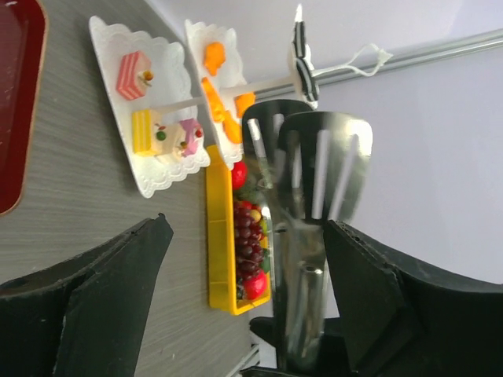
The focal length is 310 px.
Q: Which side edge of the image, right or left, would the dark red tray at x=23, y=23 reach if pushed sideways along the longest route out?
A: right
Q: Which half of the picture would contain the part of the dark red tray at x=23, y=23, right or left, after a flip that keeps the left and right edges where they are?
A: left
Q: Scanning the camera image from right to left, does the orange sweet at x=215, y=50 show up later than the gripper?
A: yes
